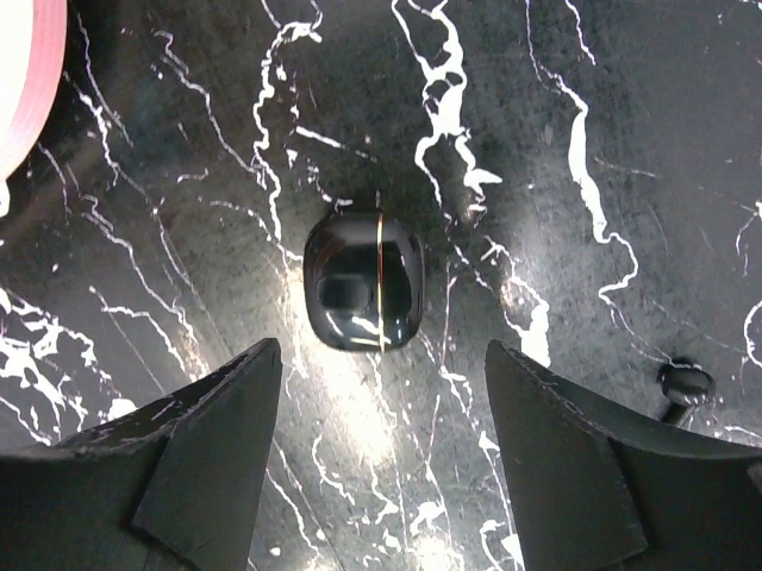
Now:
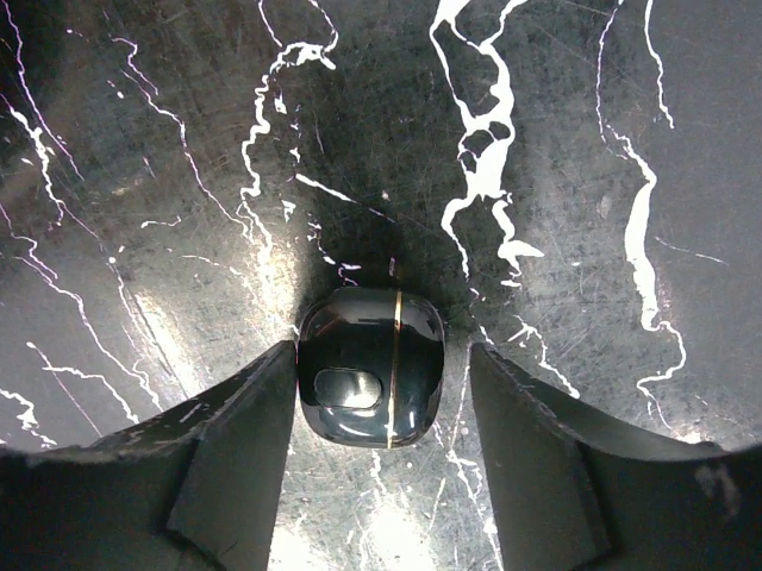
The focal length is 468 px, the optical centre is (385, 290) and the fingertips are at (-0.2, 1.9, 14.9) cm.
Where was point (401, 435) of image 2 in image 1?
[393, 342]
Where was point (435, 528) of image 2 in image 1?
[435, 445]
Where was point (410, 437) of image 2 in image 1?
[400, 342]
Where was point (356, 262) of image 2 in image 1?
[348, 197]
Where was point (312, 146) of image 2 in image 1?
[308, 104]
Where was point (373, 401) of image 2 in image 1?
[364, 307]
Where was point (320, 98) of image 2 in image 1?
[312, 65]
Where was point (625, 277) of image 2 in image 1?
[574, 195]
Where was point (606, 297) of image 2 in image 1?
[560, 215]
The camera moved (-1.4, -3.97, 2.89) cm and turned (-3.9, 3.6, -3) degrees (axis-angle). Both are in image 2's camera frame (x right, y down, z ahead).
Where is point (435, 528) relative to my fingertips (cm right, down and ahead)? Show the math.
Match in image 1: (435, 445)
Lens distortion: small
With the camera's turn undone = (435, 445) rotated by (3.9, -3.6, 3) degrees = (398, 411)
Disparity in y = 411 - 528 = -117 px
Pixels from centre = 411 - 290 = 121 px
Depth = (focal length * move down - pixels from centre * move ahead) / disparity = (468 * (-3.97) - 121 * 2.89) / (-117) = (-1857.96 - 349.69) / (-117) = -2207.65 / (-117) = 18.9 cm
Right of the camera = (x - centre x) * depth / focal length = (435 - 385) * 18.9 / 468 = 2.0 cm
Down from the camera = (y - centre y) * depth / focal length = (528 - 290) * 18.9 / 468 = 9.6 cm
From the fingertips = (right, down, depth) - fingertips = (2.0, 9.6, 18.9) - (-0.2, 1.9, 14.9) = (2.2, 7.7, 4.0) cm
If I closed now, would that point be between the fingertips? no
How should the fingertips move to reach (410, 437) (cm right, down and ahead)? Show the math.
Match in image 1: (400, 342)
Lens distortion: small
With the camera's turn undone = (400, 342) rotated by (3.9, -3.6, 3) degrees = (369, 310)
Disparity in y = 310 - 437 = -127 px
Pixels from centre = 310 - 290 = 20 px
Depth = (focal length * move down - pixels from centre * move ahead) / disparity = (468 * (-3.97) - 20 * 2.89) / (-127) = (-1857.96 - 57.8) / (-127) = -1915.76 / (-127) = 15.1 cm
Right of the camera = (x - centre x) * depth / focal length = (410 - 385) * 15.1 / 468 = 0.8 cm
Down from the camera = (y - centre y) * depth / focal length = (437 - 290) * 15.1 / 468 = 4.7 cm
From the fingertips = (right, down, depth) - fingertips = (0.8, 4.7, 15.1) - (-0.2, 1.9, 14.9) = (1.0, 2.8, 0.2) cm
If I closed now, would that point be between the fingertips? no
